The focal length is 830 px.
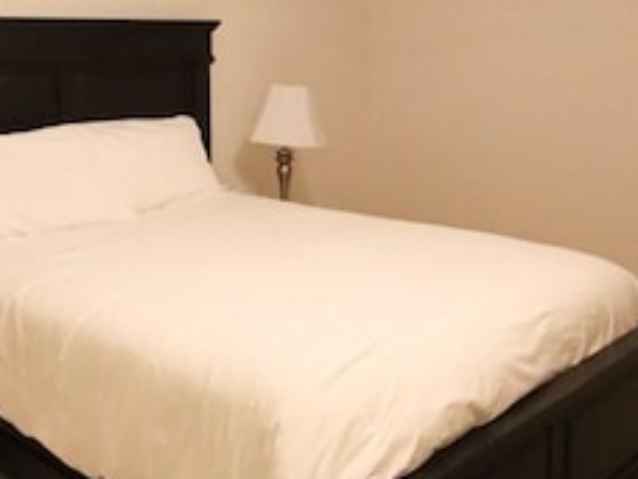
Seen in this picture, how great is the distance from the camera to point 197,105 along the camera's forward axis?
3695mm

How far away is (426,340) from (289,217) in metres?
1.29

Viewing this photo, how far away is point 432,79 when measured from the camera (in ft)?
14.5

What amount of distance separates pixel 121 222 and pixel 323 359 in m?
1.43

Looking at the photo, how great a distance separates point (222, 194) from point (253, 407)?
187 centimetres

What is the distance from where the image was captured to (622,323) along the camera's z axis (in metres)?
2.36

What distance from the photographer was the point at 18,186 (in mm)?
2716

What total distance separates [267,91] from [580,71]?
1.50m

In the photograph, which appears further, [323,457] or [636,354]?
[636,354]

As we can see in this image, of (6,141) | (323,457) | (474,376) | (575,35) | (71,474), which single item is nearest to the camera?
(323,457)

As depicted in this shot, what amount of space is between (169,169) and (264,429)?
184cm

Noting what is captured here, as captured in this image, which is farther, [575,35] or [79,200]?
[575,35]

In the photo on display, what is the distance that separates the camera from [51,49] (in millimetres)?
3107

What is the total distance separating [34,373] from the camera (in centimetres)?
206

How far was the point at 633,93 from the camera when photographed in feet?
12.4

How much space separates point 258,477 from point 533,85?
3.01 m

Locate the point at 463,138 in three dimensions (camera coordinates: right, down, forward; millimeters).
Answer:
(735, -537, 4352)

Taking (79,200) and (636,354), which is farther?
(79,200)

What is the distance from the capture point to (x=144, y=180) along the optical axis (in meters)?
3.10

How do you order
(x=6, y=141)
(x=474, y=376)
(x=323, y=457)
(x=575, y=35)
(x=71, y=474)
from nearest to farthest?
(x=323, y=457) < (x=474, y=376) < (x=71, y=474) < (x=6, y=141) < (x=575, y=35)

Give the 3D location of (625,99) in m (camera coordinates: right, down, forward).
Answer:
(1.37, -0.64, 3.81)

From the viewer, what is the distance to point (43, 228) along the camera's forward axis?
2.72 metres

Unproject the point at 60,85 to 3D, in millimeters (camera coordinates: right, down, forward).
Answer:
(-1031, -613, 3165)
